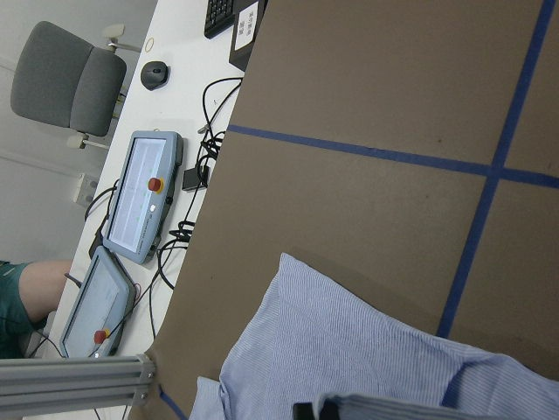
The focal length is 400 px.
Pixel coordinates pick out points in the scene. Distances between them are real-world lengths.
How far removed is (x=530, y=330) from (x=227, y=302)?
0.351 m

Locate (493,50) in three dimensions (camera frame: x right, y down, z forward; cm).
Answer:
(19.5, -14.4, 36.8)

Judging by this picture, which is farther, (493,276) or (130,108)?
(130,108)

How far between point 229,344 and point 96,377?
0.188 m

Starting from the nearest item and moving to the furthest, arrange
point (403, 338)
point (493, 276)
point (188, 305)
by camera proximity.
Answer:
1. point (493, 276)
2. point (403, 338)
3. point (188, 305)

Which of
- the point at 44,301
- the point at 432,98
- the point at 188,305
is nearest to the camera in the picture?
the point at 432,98

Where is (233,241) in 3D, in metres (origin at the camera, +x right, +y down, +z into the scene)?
(-0.065, 0.046, 0.556)

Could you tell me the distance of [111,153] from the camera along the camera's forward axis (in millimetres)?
1172

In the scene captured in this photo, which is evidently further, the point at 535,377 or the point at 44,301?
the point at 44,301

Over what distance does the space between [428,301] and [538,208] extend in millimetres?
116

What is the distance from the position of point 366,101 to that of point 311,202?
130 mm

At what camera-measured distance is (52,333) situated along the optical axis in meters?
1.155

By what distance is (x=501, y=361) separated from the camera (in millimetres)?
303

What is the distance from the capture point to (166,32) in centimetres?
110.3

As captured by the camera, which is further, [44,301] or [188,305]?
[44,301]

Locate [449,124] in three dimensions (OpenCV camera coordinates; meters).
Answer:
(0.159, -0.079, 0.381)

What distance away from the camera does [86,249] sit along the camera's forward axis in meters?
1.140

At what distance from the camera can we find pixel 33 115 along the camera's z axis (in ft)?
6.051

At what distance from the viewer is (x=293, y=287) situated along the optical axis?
46.1 centimetres

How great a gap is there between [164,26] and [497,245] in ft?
3.536

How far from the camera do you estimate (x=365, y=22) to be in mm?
483

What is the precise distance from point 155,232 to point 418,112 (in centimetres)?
62.9

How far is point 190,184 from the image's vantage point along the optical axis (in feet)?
2.738
